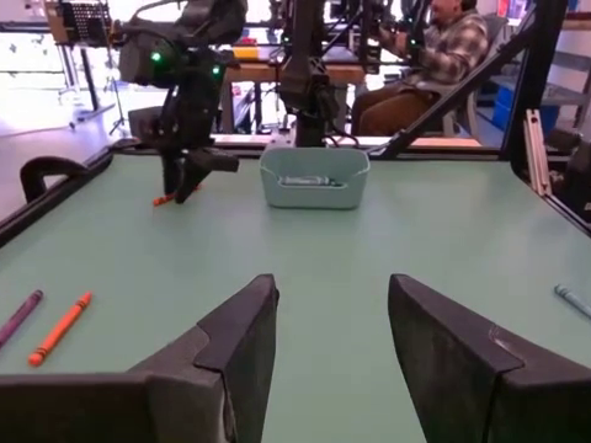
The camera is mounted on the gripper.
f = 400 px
### How far does the camera sit from point (x=63, y=371) in centimetres?
29.9 cm

### How far away does point (x=512, y=124) sit from the point where this was shot in centimetres?
66.9 cm

### Taking 20 cm as the threshold, is point (x=329, y=330) beyond it from the camera? Reply YES or NO.
YES

### Tell me the distance from the viewpoint to point (x=58, y=38). (Unit: centimetres)
321.5 cm

### Depth-wise, how much farther is point (x=373, y=219) than point (x=568, y=350) in centimetres?
21.2 cm

### how far is it point (x=329, y=330) to point (x=512, y=124)
(Unit: centimetres)
53.3 cm

